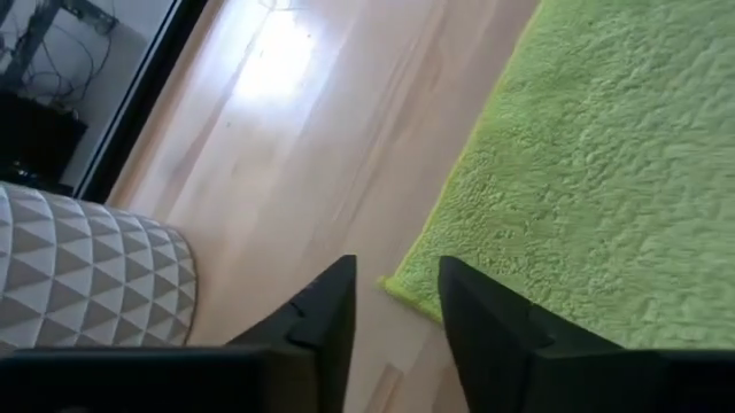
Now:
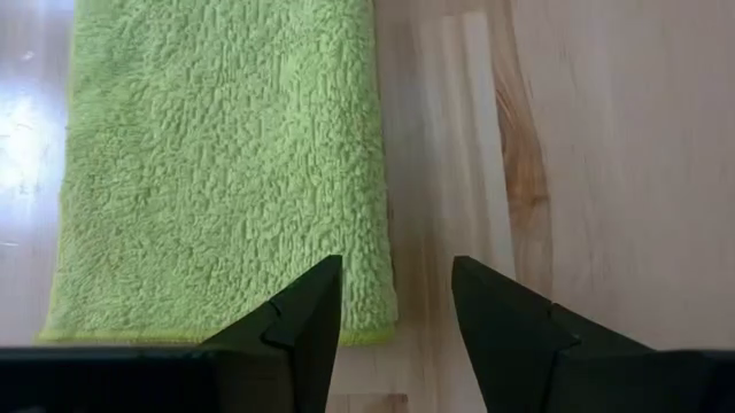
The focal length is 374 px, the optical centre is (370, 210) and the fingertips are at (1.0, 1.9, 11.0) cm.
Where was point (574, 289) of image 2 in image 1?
out of view
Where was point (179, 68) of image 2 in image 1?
[633, 107]
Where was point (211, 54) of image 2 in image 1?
[682, 106]
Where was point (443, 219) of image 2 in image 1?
out of view
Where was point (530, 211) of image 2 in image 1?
out of view
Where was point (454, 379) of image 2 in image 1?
out of view
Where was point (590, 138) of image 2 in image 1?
out of view
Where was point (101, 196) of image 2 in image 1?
[493, 195]
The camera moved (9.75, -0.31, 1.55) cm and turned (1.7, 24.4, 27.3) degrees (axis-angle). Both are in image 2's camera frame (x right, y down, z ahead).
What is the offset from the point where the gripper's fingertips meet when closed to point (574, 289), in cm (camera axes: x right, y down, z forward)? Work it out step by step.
In image 1: out of view, so can't triangulate
Estimated depth ≈ 13.5 cm
Right of the camera = (x - centre x) · depth / focal length = (574 - 370) · 13.5 / 374 = 7.4 cm
Down from the camera = (y - centre y) · depth / focal length = (289 - 210) · 13.5 / 374 = 2.9 cm
From the fingertips = (right, down, depth) - fingertips = (7.4, 2.9, 13.5) - (1.0, 1.9, 11.0) = (6.4, 1.0, 2.5) cm
Would the fingertips close on that exact spot? no
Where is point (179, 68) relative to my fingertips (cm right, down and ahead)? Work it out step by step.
In image 1: (633, 107)
Lens distortion: small
Without the rotation = (633, 107) rotated by (-1.7, -24.4, -27.3) degrees = (386, 74)
Disparity in x = 386 - 179 = 207 px
Pixels from centre = 386 - 370 = 16 px
Depth = (focal length · move right - pixels from centre · move ahead) / disparity = (374 · 9.75 - 16 · 1.55) / 207 = (3646.5 - 24.8) / 207 = 3621.7 / 207 = 17.5 cm
Right of the camera = (x - centre x) · depth / focal length = (179 - 370) · 17.5 / 374 = -8.9 cm
Down from the camera = (y - centre y) · depth / focal length = (68 - 210) · 17.5 / 374 = -6.6 cm
From the fingertips = (right, down, depth) - fingertips = (-8.9, -6.6, 17.5) - (1.0, 1.9, 11.0) = (-9.9, -8.5, 6.5) cm
Would the fingertips close on that exact spot? no
